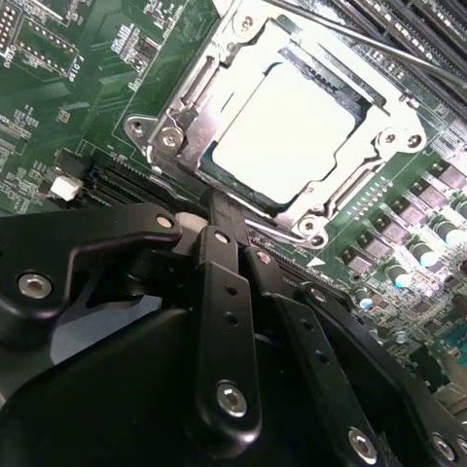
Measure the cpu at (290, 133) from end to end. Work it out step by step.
Physical span ≈ 4.5 cm
Edges: (251, 188), (323, 88)
Span in pixels = √((323 − 251)² + (188 − 88)²) = 123 px
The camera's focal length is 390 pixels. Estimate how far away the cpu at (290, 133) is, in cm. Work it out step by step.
Depth = focal length × physical span ÷ span in pixels = 390 × 4.5 ÷ 123 = 14.3 cm
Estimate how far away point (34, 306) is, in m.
0.066
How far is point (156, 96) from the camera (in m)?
0.145
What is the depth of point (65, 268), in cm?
7.8
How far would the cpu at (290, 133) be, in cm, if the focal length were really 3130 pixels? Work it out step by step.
Depth = focal length × physical span ÷ span in pixels = 3130 × 4.5 ÷ 123 = 114.5 cm
